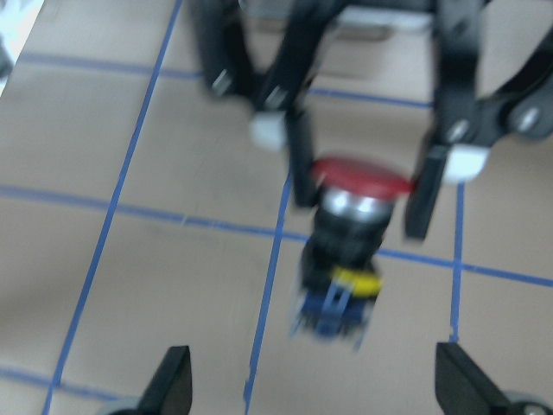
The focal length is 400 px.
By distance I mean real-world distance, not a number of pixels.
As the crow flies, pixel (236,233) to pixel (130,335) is seven inches.
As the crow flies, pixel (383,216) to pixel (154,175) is eighteen inches.
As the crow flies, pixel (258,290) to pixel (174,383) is sixteen inches.
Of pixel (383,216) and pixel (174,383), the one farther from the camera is pixel (383,216).
